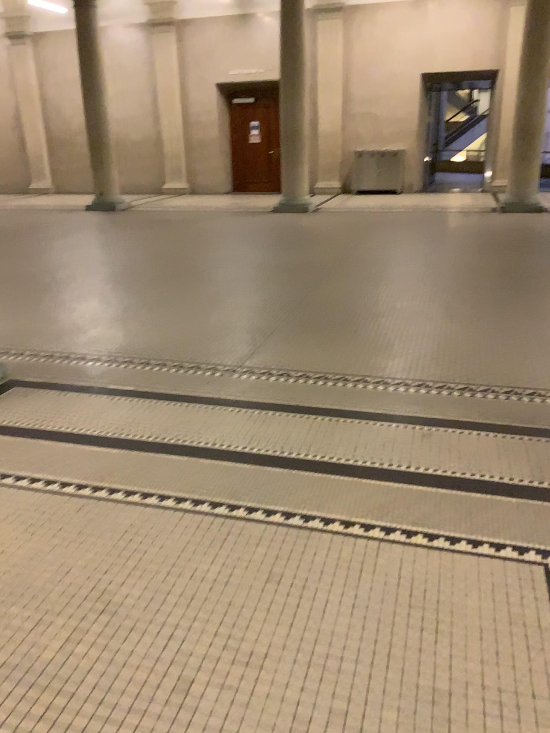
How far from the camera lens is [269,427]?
3252mm

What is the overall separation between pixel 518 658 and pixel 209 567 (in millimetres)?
1043

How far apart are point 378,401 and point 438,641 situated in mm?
1792

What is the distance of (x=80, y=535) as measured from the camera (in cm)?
239

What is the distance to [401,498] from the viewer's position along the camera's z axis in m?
2.57

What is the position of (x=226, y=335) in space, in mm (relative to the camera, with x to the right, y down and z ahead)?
(-364, -180, 4680)

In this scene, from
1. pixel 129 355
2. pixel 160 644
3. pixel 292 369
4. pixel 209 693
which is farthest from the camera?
pixel 129 355

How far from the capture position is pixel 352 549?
2238 millimetres

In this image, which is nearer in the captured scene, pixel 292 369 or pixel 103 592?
pixel 103 592

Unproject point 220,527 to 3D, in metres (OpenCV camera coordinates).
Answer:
(-0.21, 0.66, 2.40)

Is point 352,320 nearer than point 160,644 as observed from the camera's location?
No

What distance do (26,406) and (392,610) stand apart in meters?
2.49

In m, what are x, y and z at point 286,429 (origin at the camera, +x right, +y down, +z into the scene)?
(0.07, 0.37, 3.22)

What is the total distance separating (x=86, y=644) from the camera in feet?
6.15

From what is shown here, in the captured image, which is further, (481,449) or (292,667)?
(481,449)

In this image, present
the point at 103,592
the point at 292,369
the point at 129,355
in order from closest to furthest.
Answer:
the point at 103,592 → the point at 292,369 → the point at 129,355

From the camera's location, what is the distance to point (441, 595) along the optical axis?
203 centimetres

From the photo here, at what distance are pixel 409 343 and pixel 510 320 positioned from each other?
0.90 m

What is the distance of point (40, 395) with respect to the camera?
12.3ft

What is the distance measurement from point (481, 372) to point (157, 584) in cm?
257

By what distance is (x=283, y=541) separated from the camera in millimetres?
2311

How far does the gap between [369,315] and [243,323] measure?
3.40ft

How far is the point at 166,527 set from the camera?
2408 mm
